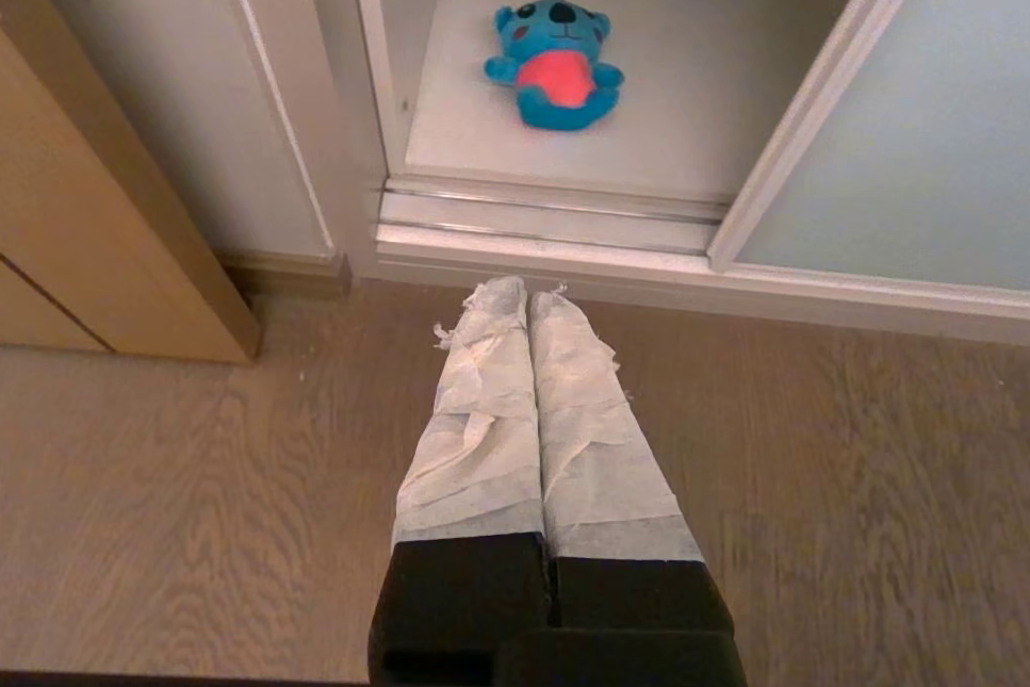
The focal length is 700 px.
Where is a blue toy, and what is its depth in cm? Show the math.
Pixel: (555, 33)
Edges: (537, 1), (567, 130)
Span in pixels = √((567 - 537)² + (130 - 1)²) = 132 px
Actual span ≈ 15.0 cm
Depth = focal length · actual span / span in pixels = 700 · 15.0 / 132 = 79.5 cm
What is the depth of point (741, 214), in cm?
66.5
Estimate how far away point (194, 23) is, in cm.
48.8
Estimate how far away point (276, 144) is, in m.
0.61
